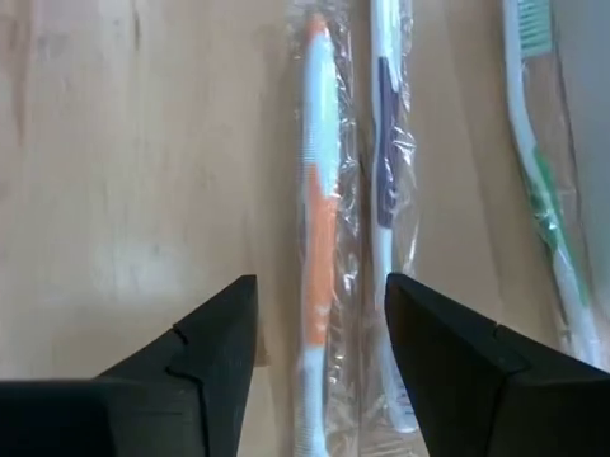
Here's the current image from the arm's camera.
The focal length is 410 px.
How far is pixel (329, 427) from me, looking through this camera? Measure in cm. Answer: Around 14.0 cm.
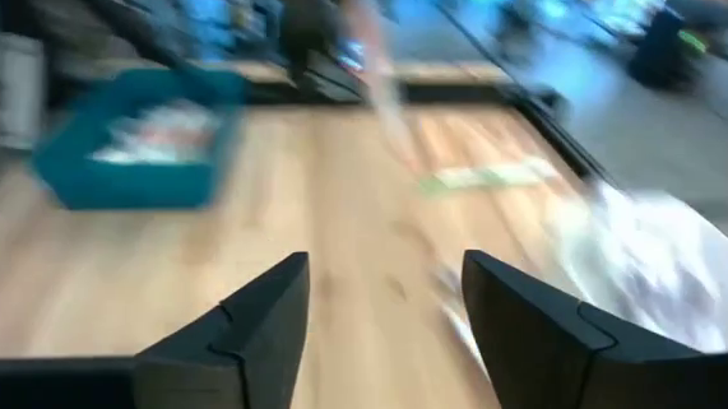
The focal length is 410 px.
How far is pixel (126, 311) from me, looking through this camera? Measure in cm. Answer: Around 34.9 cm.
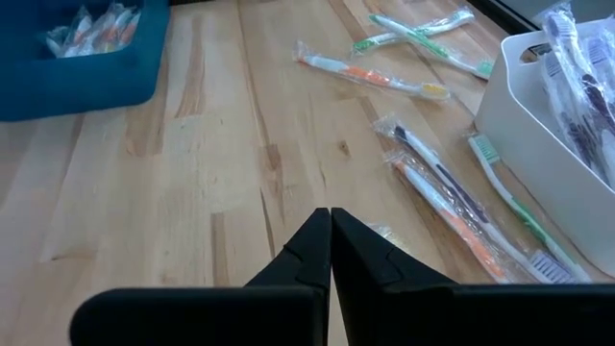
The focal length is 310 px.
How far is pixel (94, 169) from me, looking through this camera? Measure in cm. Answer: Around 29.0 cm.
